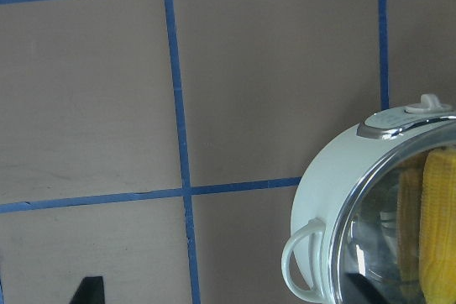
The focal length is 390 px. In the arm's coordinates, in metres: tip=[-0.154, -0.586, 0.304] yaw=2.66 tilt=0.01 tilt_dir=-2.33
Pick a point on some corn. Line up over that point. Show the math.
Corn: at (437, 209)
Going straight down, the gripper lands at: (199, 167)
Error right in the picture ≈ 0.234 m
Error up in the picture ≈ -0.031 m
Picture right, in the arm's axes = (cos(yaw), sin(yaw)) = (cos(2.66), sin(2.66)) = (-0.886, 0.463)
Picture up, in the arm's axes = (-sin(yaw), cos(yaw)) = (-0.463, -0.886)
Move = error right * picture right + error up * picture up = 0.234 * (-0.886, 0.463) + (-0.031) * (-0.463, -0.886) = (-0.193, 0.136) m
Goal = tip + move = (-0.154, -0.586) + (-0.193, 0.136) = (-0.347, -0.450) m
Length of the move = sqrt((-0.193)^2 + 0.136^2) = 0.236 m
Lined up before moving (within 0.02 m)? 0.236 >= 0.02, so no
